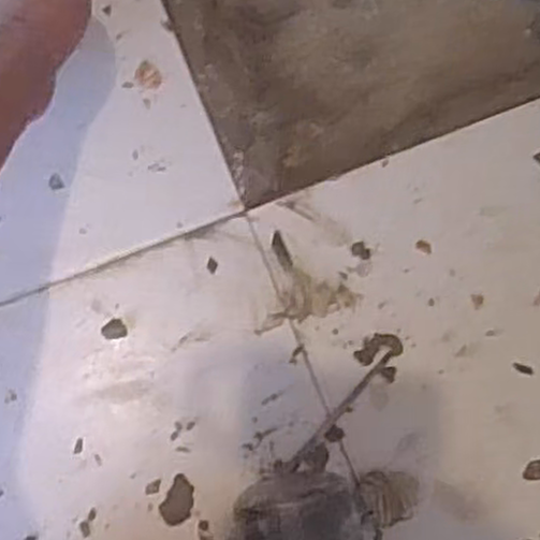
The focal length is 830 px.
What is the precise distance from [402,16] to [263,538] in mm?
354

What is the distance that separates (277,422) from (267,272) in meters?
0.093

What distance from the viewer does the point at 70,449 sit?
0.496 meters

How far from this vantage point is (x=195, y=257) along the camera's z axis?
51.6cm

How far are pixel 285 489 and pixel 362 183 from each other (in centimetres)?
20.1

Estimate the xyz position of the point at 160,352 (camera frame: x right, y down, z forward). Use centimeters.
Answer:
(-6.7, 5.1, 50.7)

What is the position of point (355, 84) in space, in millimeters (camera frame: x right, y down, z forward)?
(59, -127, 564)

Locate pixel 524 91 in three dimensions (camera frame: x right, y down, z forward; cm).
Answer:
(17.3, -12.1, 56.0)

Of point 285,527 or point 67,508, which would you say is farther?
point 67,508

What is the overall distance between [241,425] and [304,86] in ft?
0.751

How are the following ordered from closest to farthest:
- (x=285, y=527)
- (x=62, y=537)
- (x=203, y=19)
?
(x=285, y=527) < (x=62, y=537) < (x=203, y=19)

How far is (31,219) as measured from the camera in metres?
0.509

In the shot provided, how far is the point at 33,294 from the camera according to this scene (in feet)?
1.659

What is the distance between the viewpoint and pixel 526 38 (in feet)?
1.865

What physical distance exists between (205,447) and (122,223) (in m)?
0.146

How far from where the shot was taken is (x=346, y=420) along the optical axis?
0.512m

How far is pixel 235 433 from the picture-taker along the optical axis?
505 mm

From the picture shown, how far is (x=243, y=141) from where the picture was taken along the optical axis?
534 mm

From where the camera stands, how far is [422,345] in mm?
523

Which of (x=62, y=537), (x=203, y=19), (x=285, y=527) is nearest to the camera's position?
(x=285, y=527)

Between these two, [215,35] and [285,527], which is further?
[215,35]

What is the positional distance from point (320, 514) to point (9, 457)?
19.1 cm

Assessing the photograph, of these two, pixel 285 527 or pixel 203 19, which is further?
pixel 203 19
